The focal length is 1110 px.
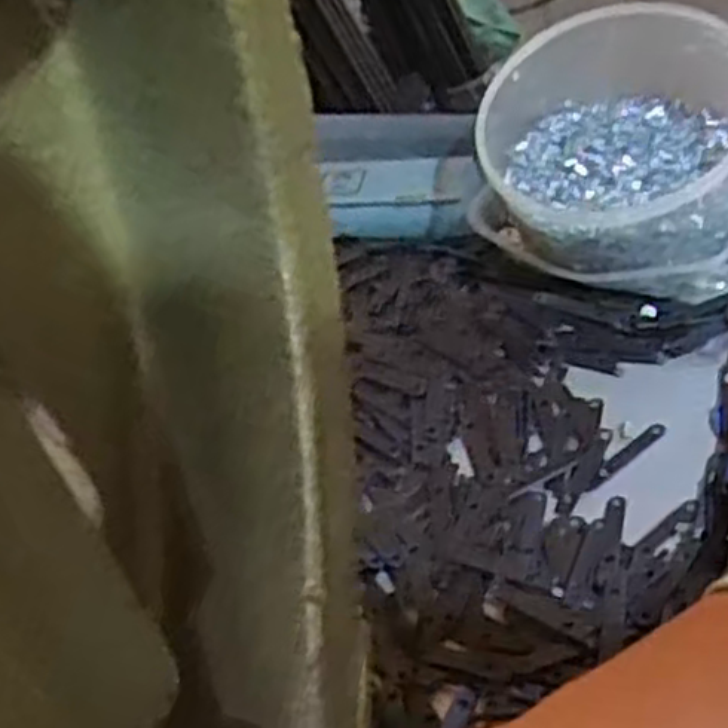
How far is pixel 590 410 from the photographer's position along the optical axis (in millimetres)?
533

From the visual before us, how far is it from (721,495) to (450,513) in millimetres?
119

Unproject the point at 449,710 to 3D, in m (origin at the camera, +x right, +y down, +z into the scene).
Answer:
(0.033, 0.136, 0.425)

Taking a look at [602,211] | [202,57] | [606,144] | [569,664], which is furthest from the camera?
[606,144]

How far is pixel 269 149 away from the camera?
15.3 cm

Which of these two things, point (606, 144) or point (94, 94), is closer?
point (94, 94)

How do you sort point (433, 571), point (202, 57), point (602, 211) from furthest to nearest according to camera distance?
point (602, 211) > point (433, 571) > point (202, 57)

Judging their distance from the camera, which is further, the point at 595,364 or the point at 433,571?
the point at 595,364

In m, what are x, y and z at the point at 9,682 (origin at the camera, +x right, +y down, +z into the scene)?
(-0.033, 0.030, 0.106)

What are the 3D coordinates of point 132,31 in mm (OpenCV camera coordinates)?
(-29, -42, 150)

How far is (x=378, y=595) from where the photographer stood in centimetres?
47.2

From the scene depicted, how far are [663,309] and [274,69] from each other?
1.504 ft

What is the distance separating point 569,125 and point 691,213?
0.119 meters

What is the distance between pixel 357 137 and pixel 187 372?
586 mm

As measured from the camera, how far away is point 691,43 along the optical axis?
2.080ft

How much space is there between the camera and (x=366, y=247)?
0.656 meters

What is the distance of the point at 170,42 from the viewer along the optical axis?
14.9cm

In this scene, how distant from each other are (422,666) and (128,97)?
0.328 metres

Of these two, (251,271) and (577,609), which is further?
(577,609)

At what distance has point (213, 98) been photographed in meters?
0.151

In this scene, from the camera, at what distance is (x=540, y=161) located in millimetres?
618

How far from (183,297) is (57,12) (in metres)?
0.040

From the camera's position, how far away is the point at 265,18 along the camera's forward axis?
146 mm
